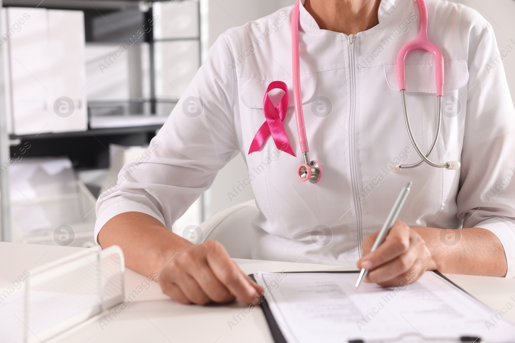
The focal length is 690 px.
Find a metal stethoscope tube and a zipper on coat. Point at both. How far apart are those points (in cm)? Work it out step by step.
Metal stethoscope tube: pixel (436, 134), depth ≈ 86.4 cm
Zipper on coat: pixel (353, 141), depth ≈ 89.2 cm
Difference in the image plane ≈ 10.0 cm
Depth difference = 89.2 - 86.4 = 2.8 cm
Total distance = √(difference in the image plane² + depth difference²) = √(10.0² + 2.8²) = 10.4 cm
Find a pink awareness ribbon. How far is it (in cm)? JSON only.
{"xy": [273, 121], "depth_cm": 91.4}
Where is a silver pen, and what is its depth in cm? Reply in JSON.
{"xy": [387, 226], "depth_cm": 71.5}
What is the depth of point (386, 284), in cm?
73.0
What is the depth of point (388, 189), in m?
0.888
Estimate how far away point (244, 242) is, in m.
1.050
